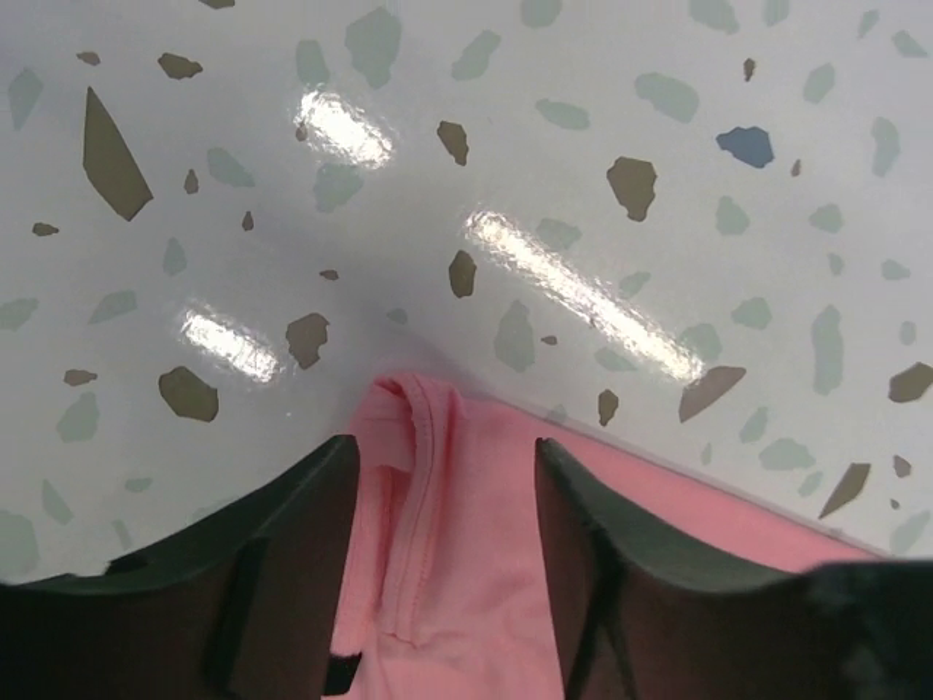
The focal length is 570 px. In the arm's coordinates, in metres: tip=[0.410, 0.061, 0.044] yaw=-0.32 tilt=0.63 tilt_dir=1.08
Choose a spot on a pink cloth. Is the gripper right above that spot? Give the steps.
Pink cloth: at (445, 613)
Spot straight below the gripper: (438, 419)
Offset right in the image ≈ 0.002 m
Offset up in the image ≈ -0.070 m
Image right, in the arm's axes = (cos(yaw), sin(yaw)) = (cos(-0.32), sin(-0.32)) = (0.949, -0.315)
Image up, in the arm's axes = (-sin(yaw), cos(yaw)) = (0.315, 0.949)
Move = offset right * image right + offset up * image up = 0.002 * (0.949, -0.315) + (-0.070) * (0.315, 0.949) = (-0.020, -0.067) m
New position = tip + move = (0.410, 0.061) + (-0.020, -0.067) = (0.390, -0.006) m
Length of the move = sqrt((-0.020)^2 + (-0.067)^2) = 0.070 m
Lined up (within 0.02 m)? 0.070 >= 0.02, so no
